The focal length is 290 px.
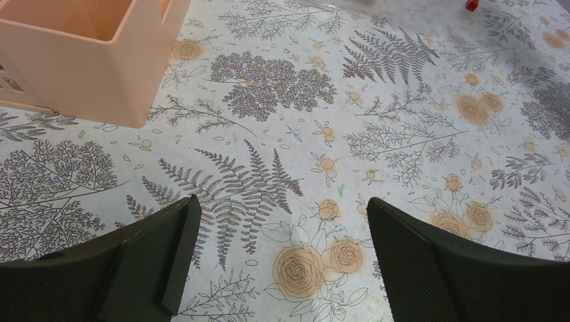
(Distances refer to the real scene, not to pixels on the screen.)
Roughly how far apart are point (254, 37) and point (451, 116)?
0.243 metres

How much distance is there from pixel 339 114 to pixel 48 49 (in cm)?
23.4

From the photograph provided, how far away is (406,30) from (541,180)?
245 mm

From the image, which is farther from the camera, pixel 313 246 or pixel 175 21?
pixel 175 21

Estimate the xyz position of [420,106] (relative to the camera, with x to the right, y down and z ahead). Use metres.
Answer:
(0.153, -0.066, 0.329)

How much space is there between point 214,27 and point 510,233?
36.8cm

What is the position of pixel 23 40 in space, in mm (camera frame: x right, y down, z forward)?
(-153, -72, 167)

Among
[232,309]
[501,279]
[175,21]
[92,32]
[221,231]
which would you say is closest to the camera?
[501,279]

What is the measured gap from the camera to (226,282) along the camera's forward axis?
0.203m

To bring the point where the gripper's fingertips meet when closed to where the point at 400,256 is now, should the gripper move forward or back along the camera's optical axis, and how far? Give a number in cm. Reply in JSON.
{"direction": "back", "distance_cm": 4.4}

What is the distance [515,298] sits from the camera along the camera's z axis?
0.054 m

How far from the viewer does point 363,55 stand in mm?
349

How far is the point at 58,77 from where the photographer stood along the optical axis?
19.2cm

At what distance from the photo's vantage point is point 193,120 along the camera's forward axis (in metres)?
0.257

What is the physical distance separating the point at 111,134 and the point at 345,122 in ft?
0.696

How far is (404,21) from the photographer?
402 mm

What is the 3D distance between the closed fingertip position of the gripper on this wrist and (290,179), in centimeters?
10.2

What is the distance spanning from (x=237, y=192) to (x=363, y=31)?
276 mm

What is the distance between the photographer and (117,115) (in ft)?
0.745

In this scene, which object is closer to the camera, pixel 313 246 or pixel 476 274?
pixel 476 274

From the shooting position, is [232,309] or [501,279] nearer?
[501,279]

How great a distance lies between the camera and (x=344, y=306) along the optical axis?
21.2 cm

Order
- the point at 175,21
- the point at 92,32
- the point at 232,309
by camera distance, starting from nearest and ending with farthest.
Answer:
the point at 232,309
the point at 92,32
the point at 175,21

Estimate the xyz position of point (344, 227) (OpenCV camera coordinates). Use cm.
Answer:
(4.8, 5.3, 24.1)

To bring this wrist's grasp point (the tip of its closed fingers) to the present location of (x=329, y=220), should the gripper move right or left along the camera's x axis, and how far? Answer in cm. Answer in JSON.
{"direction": "right", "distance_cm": 3.8}

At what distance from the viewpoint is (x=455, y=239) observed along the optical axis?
88 mm

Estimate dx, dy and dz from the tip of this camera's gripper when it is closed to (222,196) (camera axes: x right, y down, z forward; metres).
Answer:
(-0.049, 0.007, 0.081)
